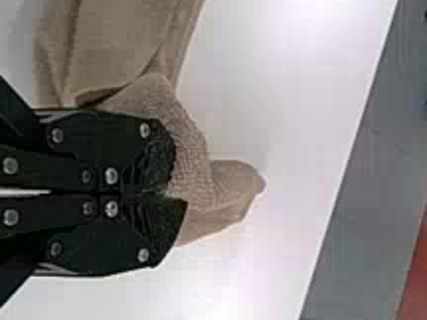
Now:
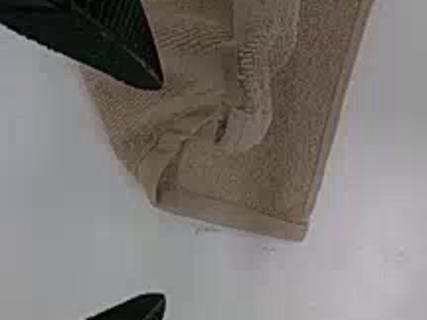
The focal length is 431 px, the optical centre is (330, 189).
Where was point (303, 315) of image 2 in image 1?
out of view
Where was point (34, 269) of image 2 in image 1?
out of view
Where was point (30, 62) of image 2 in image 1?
out of view
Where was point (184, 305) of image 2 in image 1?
out of view
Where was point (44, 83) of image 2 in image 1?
out of view
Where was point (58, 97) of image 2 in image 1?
out of view
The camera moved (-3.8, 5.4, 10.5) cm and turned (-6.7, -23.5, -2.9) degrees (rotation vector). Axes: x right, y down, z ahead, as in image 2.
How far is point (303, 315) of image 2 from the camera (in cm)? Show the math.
Same point in image 1: out of view, so can't triangulate
Depth by eye ≈ 33.7 cm
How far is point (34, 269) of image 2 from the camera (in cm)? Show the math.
Same point in image 1: out of view, so can't triangulate
Depth by eye ≈ 25.9 cm
